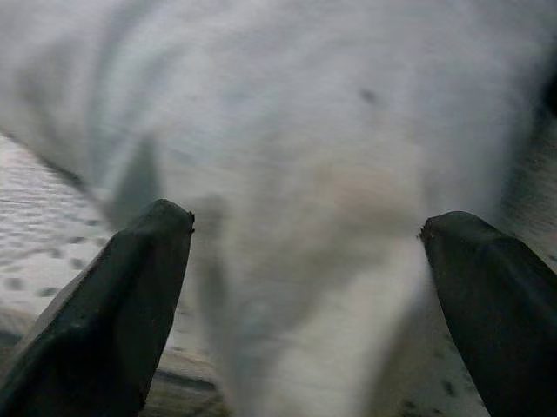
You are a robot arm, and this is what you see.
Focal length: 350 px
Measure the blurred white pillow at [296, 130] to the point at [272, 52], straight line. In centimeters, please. Around 2.7 centimeters
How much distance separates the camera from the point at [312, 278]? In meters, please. Around 0.104 meters
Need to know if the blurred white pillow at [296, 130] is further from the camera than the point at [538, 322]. Yes
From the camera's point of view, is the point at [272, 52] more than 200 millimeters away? No
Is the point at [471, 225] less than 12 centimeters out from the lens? Yes
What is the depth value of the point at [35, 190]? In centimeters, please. Around 21.1 centimeters
